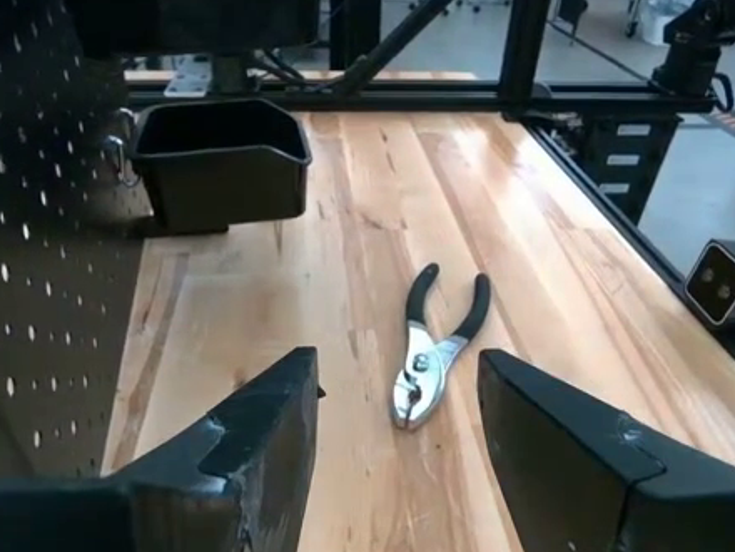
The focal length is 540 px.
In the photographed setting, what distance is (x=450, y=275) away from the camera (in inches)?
16.04

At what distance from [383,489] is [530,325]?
16.3 centimetres

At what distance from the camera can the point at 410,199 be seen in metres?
0.501

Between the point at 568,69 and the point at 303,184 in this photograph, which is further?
the point at 568,69

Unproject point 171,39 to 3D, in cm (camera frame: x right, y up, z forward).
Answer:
(-8.0, 9.6, 21.9)

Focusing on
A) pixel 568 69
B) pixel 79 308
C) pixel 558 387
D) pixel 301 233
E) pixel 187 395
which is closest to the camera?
pixel 558 387

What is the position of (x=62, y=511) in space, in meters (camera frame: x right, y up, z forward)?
(-0.019, -0.015, 0.034)

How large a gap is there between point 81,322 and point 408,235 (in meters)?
0.273

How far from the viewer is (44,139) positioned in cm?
21.2

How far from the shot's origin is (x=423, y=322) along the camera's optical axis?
1.152 feet

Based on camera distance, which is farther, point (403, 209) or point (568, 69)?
point (568, 69)

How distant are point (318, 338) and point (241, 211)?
97 millimetres

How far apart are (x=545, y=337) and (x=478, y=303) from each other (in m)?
0.048

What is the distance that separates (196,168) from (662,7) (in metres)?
4.332

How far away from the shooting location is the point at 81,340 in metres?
0.234

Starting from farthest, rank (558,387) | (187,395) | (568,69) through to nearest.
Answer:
(568,69) → (187,395) → (558,387)

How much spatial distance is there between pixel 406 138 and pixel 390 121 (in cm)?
5.8

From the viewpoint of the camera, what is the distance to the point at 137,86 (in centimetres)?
67.6

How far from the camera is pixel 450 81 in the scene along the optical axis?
73.3cm

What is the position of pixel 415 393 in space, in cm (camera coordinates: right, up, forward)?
(2.6, -6.5, 29.8)

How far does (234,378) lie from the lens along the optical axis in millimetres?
312

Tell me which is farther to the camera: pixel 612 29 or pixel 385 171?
pixel 612 29

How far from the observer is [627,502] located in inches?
2.38
